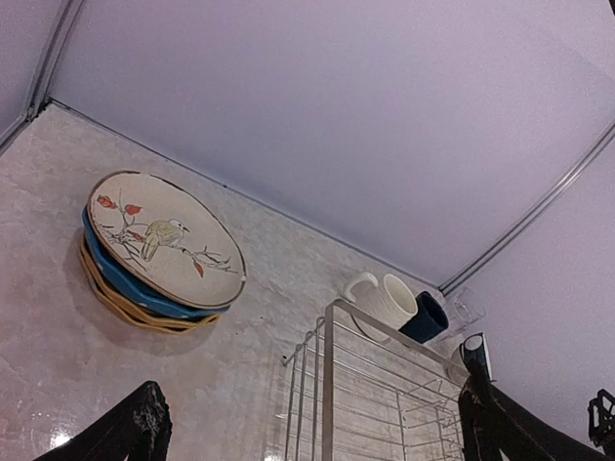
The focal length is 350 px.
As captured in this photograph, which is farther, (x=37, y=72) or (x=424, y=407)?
(x=424, y=407)

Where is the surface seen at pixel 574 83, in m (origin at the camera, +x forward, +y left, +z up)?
(0.621, -0.663, 0.364)

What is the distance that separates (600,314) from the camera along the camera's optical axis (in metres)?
0.645

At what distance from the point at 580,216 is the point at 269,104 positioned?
2.957ft

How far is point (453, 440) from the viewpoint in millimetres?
527

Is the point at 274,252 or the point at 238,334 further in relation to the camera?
the point at 274,252

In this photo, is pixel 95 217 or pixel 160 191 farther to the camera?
pixel 160 191

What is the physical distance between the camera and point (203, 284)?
34.7 cm

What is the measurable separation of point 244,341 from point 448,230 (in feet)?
2.229

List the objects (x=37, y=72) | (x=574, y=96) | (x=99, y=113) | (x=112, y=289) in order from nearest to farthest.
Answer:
(x=112, y=289) < (x=37, y=72) < (x=99, y=113) < (x=574, y=96)

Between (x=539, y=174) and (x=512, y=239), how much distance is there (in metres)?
0.231

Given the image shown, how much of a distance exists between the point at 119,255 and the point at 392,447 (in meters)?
0.443

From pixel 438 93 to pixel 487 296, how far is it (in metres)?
0.659

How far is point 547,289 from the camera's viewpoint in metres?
0.803

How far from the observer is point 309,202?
0.732m

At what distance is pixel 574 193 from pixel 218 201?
3.238 feet

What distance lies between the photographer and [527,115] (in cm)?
67.1

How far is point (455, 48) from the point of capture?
1.773 feet

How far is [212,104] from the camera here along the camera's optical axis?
1.784 ft

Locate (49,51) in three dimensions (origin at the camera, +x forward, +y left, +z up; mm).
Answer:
(373, 396, 274)

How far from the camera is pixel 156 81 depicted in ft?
1.611

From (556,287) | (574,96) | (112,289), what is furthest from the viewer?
(556,287)

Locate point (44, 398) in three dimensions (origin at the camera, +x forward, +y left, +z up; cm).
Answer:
(20.6, 22.1, -14.2)
